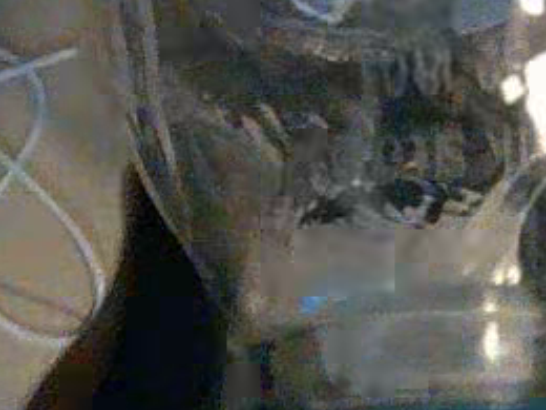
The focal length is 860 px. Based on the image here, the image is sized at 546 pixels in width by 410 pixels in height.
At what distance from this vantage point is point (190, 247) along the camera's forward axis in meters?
0.073

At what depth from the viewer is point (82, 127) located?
65.6 cm

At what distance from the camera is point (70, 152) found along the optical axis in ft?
2.148

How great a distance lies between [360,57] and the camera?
6.8 centimetres

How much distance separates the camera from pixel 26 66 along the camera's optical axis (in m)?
0.657

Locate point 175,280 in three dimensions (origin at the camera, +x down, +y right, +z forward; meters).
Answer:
(0.006, -0.008, 0.073)

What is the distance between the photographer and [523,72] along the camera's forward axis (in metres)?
0.067

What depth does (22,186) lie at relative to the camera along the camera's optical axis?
0.652m

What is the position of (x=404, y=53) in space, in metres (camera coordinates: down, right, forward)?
(-0.012, 0.011, 0.068)

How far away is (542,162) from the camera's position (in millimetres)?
67

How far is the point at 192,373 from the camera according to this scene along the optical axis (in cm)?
6.7

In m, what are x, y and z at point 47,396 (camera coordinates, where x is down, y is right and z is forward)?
(0.014, -0.017, 0.067)
